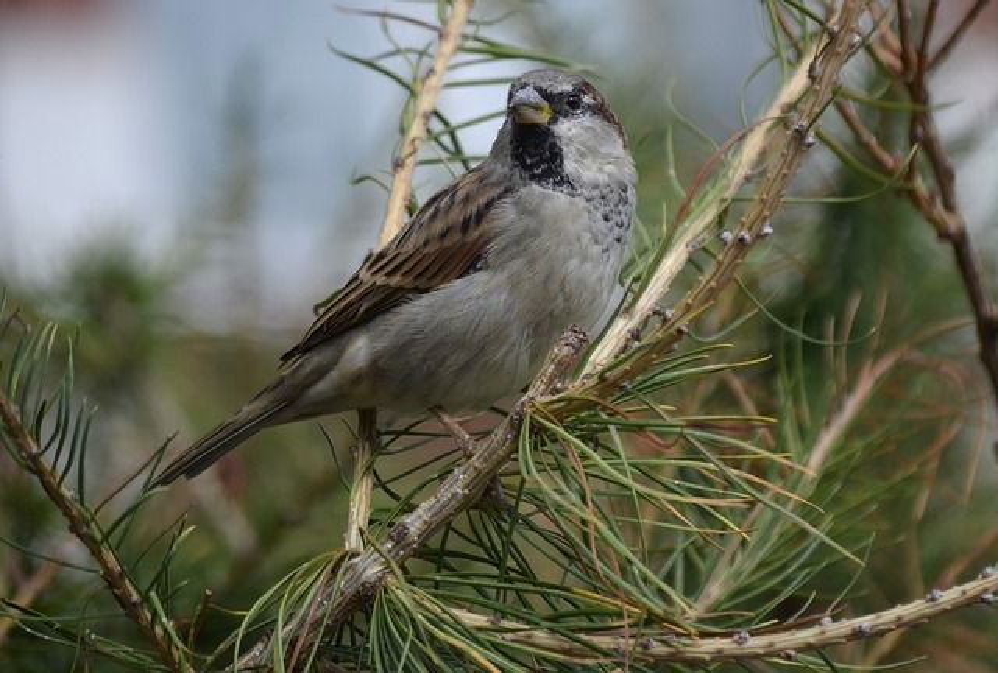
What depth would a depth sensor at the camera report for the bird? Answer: about 474mm
